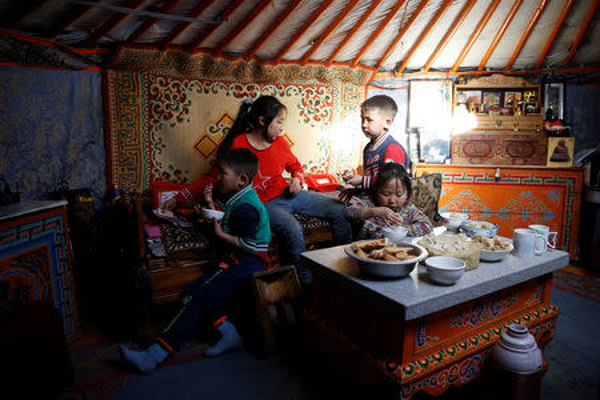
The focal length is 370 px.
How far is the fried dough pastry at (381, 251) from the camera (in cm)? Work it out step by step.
Endpoints: (352, 248), (418, 254)
Actual size ≈ 23.8 cm
Size in the image = √((418 - 352)² + (254 - 248)²) = 66 px
Distance from the camera = focal length · actual size / size in the image = 370 · 23.8 / 66 = 133.4 cm
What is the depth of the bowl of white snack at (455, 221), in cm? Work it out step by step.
Endpoints: (440, 216), (468, 216)
Actual size ≈ 14.4 cm
Size in the image = 468 - 440 = 28 px
Distance from the camera = focal length · actual size / size in the image = 370 · 14.4 / 28 = 190.3 cm
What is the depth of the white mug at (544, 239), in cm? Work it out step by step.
Endpoints: (538, 224), (538, 254)
Actual size ≈ 13.2 cm
Size in the image = 254 - 224 = 30 px
Distance from the camera = focal length · actual size / size in the image = 370 · 13.2 / 30 = 162.8 cm
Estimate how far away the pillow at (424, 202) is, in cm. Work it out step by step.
Endpoints: (436, 172), (434, 226)
Actual size ≈ 39.7 cm
Size in the image = √((436 - 434)² + (226 - 172)²) = 54 px
Distance from the camera = focal length · actual size / size in the image = 370 · 39.7 / 54 = 272.0 cm
